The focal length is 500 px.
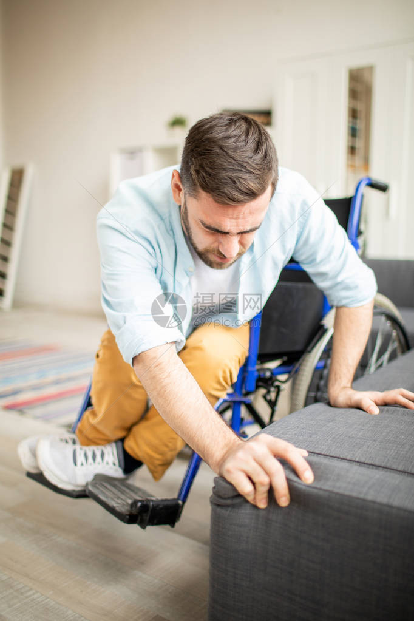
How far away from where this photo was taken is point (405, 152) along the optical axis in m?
3.02

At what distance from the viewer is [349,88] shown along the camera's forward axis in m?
3.08

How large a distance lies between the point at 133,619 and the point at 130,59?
4646 millimetres

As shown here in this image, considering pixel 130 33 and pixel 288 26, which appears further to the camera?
pixel 130 33

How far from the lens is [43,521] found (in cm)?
118

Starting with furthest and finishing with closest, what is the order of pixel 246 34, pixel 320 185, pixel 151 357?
1. pixel 246 34
2. pixel 320 185
3. pixel 151 357

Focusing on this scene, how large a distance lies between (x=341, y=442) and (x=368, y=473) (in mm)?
106

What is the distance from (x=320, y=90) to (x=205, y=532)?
2813 millimetres

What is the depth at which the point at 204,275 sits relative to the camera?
108 centimetres

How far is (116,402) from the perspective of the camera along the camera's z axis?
112 cm

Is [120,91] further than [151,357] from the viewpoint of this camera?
Yes

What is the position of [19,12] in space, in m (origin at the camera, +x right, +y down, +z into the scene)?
(-1.99, -3.17, 5.36)

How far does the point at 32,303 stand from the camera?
5.62 metres

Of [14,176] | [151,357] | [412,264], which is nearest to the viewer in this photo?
[151,357]

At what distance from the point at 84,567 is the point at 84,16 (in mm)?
5132

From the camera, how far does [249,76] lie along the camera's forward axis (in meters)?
3.82

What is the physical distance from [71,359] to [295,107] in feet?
6.96

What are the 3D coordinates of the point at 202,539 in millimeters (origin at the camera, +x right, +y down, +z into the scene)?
(-10, 513, 1130)

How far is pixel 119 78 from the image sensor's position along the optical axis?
15.2 ft

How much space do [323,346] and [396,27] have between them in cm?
284

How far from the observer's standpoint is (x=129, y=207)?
99 cm

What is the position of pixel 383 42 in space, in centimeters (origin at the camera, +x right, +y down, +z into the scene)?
(102, -154, 291)

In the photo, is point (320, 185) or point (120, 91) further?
point (120, 91)
